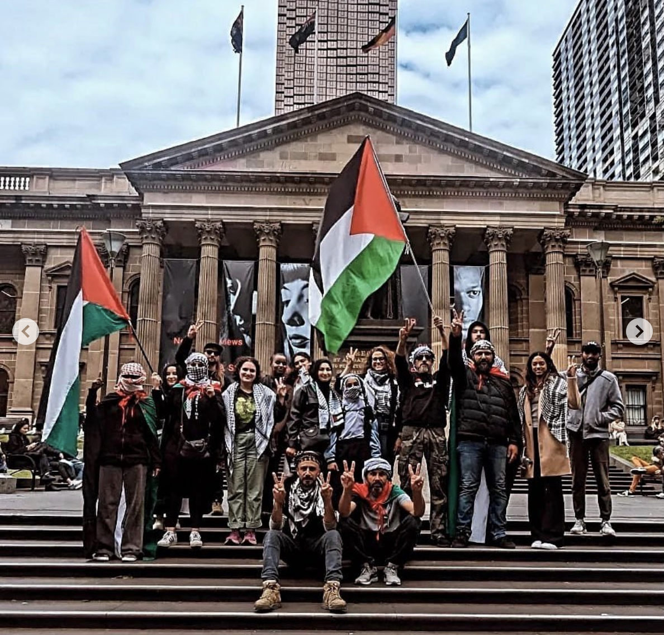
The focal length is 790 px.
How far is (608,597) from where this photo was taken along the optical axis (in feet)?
23.6

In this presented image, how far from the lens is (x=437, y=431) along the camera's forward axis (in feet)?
28.3

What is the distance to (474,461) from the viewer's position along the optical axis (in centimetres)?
844

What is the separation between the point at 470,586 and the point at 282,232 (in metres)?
27.5

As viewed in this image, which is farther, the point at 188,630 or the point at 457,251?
the point at 457,251

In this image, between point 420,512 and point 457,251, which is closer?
point 420,512

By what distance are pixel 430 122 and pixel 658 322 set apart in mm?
14658

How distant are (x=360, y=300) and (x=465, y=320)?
2410 cm

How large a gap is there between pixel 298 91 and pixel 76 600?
73955 millimetres

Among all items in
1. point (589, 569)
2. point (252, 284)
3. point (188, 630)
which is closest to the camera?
point (188, 630)

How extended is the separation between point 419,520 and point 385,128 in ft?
94.9

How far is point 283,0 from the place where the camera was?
77812 mm

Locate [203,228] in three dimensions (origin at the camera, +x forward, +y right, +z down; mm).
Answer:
(33125, -5383, -3718)

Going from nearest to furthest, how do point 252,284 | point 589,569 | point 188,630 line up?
1. point 188,630
2. point 589,569
3. point 252,284

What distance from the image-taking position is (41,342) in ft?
120

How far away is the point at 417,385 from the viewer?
8812 millimetres

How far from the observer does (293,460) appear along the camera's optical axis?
8125 mm

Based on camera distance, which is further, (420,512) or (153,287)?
(153,287)

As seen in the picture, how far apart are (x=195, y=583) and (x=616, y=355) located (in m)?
33.2

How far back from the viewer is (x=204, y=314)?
32.0m

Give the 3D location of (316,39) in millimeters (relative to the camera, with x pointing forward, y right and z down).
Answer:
(76938, -1553, -27103)

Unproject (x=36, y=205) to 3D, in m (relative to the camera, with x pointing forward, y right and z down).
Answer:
(36.78, -13.79, -5.22)

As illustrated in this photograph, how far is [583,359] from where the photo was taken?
9.11 metres
